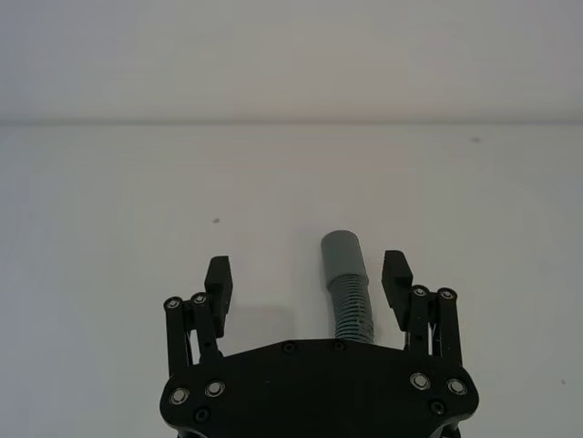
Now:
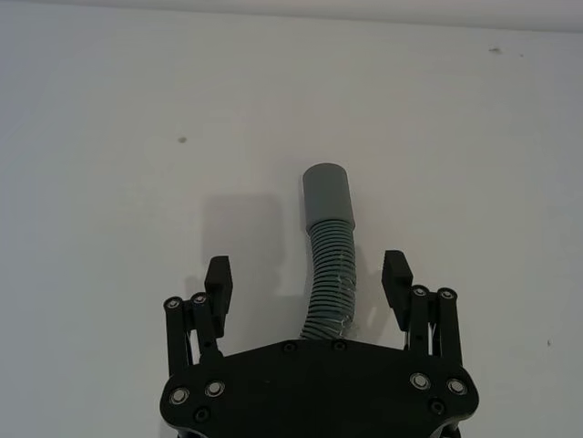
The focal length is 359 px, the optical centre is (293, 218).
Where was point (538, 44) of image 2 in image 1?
[511, 134]
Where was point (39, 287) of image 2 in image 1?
[93, 344]
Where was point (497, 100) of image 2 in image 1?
[483, 178]
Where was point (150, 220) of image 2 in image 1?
[191, 285]
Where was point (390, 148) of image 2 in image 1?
[395, 219]
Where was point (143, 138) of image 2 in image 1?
[186, 219]
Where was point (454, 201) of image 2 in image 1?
[456, 261]
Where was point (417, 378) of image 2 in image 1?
on the gripper
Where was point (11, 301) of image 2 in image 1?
[68, 357]
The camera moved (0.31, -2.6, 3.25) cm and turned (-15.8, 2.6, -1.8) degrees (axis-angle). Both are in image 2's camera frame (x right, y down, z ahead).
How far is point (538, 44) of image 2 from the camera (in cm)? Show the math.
In image 1: (511, 134)
Lens distortion: small
Corrected for the turn = (511, 134) rotated by (15.8, -2.6, 1.8) degrees = (515, 31)
Shift in x = 515 - 538 = -23 px
Pixels from centre = 515 - 293 = 222 px
Depth = (focal length × move right - pixels from centre × move ahead) / shift = (359 × 0.31 - 222 × 3.25) / (-23) = (111.29 - 721.5) / (-23) = -610.21 / (-23) = 26.5 cm
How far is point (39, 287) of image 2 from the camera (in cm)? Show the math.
In image 1: (93, 344)
Lens distortion: small
Corrected for the turn = (93, 344) rotated by (15.8, -2.6, 1.8) degrees = (80, 236)
Shift in y = 236 - 287 = -51 px
Pixels from centre = 236 - 218 = 18 px
Depth = (focal length × move down - pixels from centre × move ahead) / shift = (359 × (-2.6) - 18 × 3.25) / (-51) = (-933.4 - 58.5) / (-51) = -991.9 / (-51) = 19.4 cm
